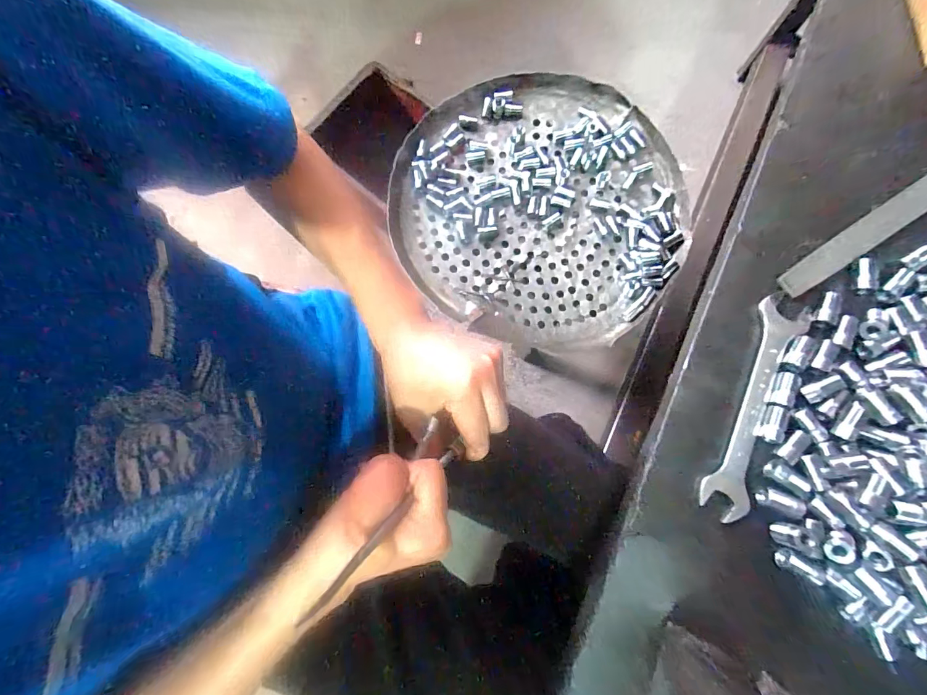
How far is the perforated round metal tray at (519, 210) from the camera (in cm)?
57.2
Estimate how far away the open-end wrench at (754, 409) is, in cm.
32.6
